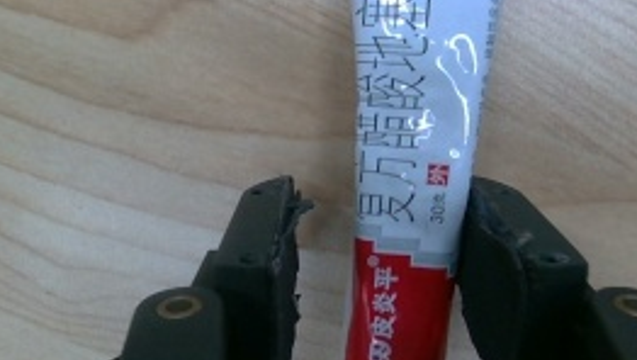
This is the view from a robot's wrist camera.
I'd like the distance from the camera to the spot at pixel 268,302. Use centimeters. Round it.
About 7 cm

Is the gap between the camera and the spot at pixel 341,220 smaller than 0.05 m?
No

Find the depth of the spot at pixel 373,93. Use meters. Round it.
About 0.08 m

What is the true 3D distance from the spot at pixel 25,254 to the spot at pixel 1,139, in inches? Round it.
About 1 in

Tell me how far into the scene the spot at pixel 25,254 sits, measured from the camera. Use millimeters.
About 120 mm

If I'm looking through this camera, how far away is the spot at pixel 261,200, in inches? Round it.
About 3 in

